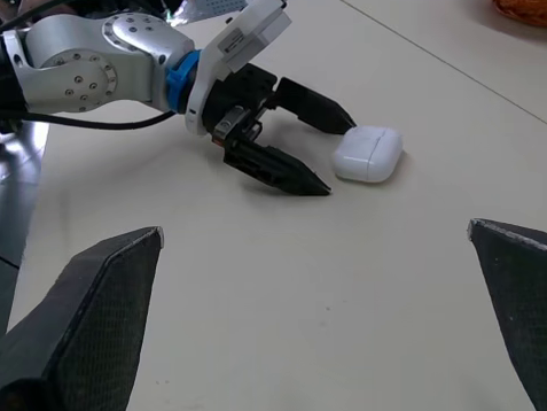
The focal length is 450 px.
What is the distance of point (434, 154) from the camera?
0.314 meters

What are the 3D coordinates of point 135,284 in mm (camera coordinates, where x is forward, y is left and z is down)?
(87, 26, 15)

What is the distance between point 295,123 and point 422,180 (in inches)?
4.78

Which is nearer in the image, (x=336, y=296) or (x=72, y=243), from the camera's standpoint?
(x=336, y=296)

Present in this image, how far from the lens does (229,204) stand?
29.8 cm

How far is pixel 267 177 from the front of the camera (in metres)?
0.301

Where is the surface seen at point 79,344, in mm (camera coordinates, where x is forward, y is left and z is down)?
(64, 27, 20)

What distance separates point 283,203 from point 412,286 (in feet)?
0.329

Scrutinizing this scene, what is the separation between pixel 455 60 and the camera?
419 mm

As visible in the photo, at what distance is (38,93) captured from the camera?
30.5 centimetres

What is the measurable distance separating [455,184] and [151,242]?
239 millimetres

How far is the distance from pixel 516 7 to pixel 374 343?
0.423 metres

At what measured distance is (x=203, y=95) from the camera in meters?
0.302

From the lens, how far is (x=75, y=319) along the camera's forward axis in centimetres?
6.4

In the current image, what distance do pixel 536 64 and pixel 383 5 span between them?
0.781 feet

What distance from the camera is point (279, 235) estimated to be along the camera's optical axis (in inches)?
10.62

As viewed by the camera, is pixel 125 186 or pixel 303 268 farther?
pixel 125 186

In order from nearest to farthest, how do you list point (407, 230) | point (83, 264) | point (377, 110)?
point (83, 264), point (407, 230), point (377, 110)

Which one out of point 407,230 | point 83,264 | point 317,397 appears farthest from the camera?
point 407,230

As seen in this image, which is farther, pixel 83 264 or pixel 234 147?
pixel 234 147

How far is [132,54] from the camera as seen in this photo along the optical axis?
0.315 m

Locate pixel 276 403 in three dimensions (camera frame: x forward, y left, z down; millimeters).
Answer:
(193, -2, 85)
